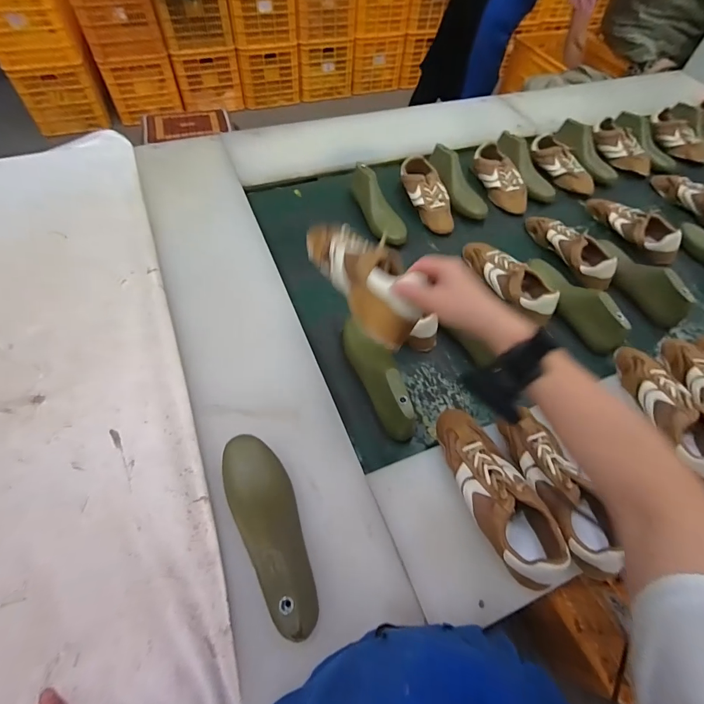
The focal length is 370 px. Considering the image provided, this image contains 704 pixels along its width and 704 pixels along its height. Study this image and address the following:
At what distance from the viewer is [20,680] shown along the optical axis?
444mm

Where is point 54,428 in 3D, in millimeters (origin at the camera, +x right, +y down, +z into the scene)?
(-483, 124, 608)

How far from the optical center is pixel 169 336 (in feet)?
2.344

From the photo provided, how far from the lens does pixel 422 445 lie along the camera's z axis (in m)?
0.672

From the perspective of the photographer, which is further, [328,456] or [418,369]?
[418,369]

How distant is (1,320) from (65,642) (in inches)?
22.96

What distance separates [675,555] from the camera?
253mm

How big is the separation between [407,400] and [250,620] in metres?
0.377

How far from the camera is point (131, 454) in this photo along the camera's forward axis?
594 millimetres

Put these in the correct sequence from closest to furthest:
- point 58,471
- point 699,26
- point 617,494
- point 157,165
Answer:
point 617,494 < point 58,471 < point 157,165 < point 699,26

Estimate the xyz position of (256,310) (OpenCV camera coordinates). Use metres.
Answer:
(-0.188, -0.082, 0.736)

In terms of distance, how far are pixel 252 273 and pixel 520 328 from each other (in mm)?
593

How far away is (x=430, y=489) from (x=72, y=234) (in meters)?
0.960

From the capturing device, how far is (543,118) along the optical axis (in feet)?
4.192

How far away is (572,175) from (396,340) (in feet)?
3.490

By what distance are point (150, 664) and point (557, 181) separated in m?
1.441

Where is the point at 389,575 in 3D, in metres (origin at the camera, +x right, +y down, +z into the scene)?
(0.054, 0.320, 0.535)

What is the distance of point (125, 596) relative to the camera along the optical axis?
1.603ft

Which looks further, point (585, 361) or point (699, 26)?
point (699, 26)

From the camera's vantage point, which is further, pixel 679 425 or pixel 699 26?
pixel 699 26

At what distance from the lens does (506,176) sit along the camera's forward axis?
3.563 feet

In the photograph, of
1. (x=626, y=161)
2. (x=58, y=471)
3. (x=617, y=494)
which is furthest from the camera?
(x=626, y=161)

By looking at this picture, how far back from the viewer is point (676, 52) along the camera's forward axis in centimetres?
169.5
